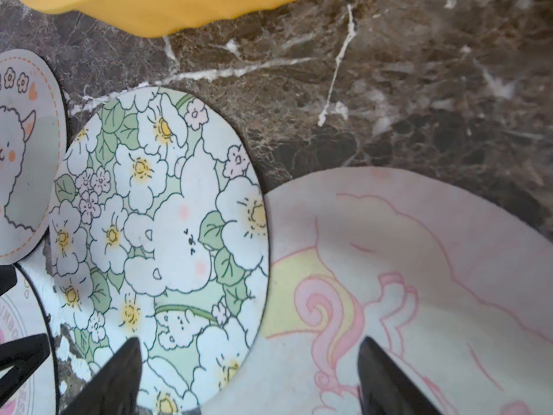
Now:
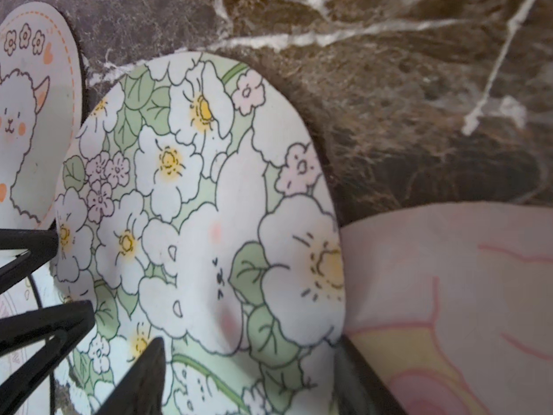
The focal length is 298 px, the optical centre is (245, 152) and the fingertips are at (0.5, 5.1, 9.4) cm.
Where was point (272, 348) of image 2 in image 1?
[230, 273]
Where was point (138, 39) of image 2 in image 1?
[109, 76]
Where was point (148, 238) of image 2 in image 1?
[128, 228]
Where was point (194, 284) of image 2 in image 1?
[168, 252]
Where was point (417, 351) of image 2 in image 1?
[310, 264]
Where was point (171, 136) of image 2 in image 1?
[141, 149]
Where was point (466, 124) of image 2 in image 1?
[319, 120]
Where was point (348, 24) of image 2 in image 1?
[252, 61]
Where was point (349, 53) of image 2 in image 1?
[254, 80]
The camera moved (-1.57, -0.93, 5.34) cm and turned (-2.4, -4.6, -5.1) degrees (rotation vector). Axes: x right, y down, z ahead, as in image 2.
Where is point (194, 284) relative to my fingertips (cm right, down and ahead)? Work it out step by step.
Match in image 1: (168, 252)
Lens distortion: small
Corrected for the turn = (168, 252) rotated by (2.4, 4.6, 5.1) degrees = (186, 231)
Shift in y = 231 - 284 = -53 px
Pixels from centre = 231 - 152 = 79 px
Depth = (focal length * move down - pixels from centre * move ahead) / shift = (298 * (-0.93) - 79 * 5.34) / (-53) = (-277.14 - 421.86) / (-53) = -699 / (-53) = 13.2 cm
Right of the camera: about -2.3 cm
Down from the camera: about 5.5 cm
Offset = (right, down, depth) - fingertips = (-2.3, 5.5, 13.2) - (0.5, 5.1, 9.4) = (-2.8, 0.4, 3.8) cm
Between the fingers? no
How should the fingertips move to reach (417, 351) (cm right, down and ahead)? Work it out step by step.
Match in image 1: (310, 264)
Lens distortion: small
Corrected for the turn = (310, 264) rotated by (2.4, 4.6, 5.1) degrees = (325, 258)
Shift in y = 258 - 351 = -93 px
Pixels from centre = 258 - 152 = 106 px
Depth = (focal length * move down - pixels from centre * move ahead) / shift = (298 * (-0.93) - 106 * 5.34) / (-93) = (-277.14 - 566.04) / (-93) = -843.18 / (-93) = 9.1 cm
Right of the camera: about 5.2 cm
Down from the camera: about 5.7 cm
Offset = (right, down, depth) - fingertips = (5.2, 5.7, 9.1) - (0.5, 5.1, 9.4) = (4.7, 0.6, -0.3) cm
Between the fingers? maybe
